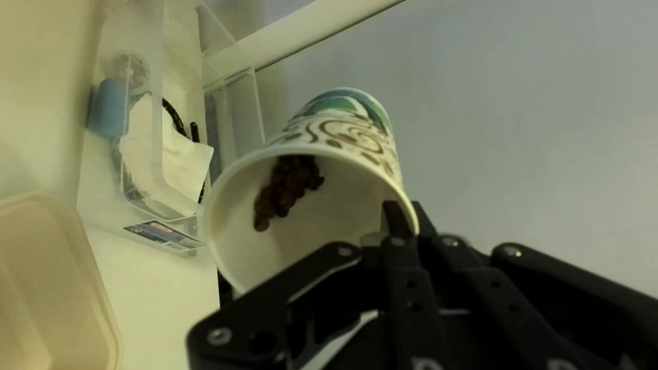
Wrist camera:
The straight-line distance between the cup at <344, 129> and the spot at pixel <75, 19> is 432 millimetres.
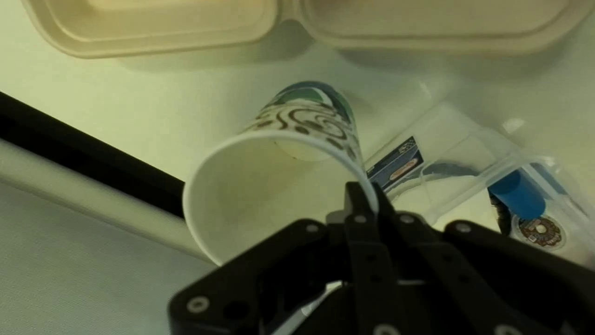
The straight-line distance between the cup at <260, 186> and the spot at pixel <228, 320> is 130 millimetres.
